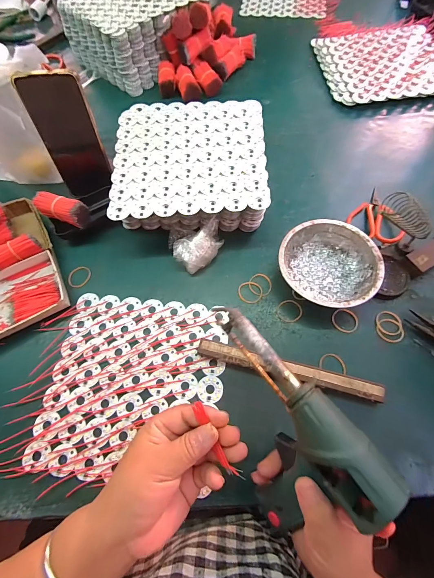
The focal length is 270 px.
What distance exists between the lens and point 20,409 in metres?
0.319

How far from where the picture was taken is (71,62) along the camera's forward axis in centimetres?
62.8

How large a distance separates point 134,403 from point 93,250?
0.774ft

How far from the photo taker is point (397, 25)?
585 mm

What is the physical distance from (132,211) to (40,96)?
0.174 meters

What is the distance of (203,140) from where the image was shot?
40.8 cm

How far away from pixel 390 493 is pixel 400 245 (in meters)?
0.322

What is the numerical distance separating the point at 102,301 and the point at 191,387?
171 millimetres

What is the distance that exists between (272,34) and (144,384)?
0.817 meters

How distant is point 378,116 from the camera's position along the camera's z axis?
510mm

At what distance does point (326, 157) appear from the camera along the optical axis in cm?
47.8

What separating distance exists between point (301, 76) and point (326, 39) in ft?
0.348

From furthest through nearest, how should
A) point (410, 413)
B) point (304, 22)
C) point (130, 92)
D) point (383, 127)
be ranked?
point (304, 22)
point (130, 92)
point (383, 127)
point (410, 413)

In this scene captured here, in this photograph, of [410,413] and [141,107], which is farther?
[141,107]

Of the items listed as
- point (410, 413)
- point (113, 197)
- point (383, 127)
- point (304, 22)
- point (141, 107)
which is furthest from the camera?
point (304, 22)

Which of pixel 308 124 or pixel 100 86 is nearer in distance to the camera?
pixel 308 124

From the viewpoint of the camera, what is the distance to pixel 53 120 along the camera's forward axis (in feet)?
1.175

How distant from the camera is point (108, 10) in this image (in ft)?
1.708

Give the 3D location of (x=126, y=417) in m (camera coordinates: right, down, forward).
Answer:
(-0.104, 0.148, 0.316)

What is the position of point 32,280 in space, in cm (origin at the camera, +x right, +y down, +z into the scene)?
(-26.5, -1.3, 39.4)

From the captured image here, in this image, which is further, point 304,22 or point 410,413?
point 304,22

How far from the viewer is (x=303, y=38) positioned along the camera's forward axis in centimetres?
62.8

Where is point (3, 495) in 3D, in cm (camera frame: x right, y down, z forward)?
(-22.6, 21.8, 28.9)
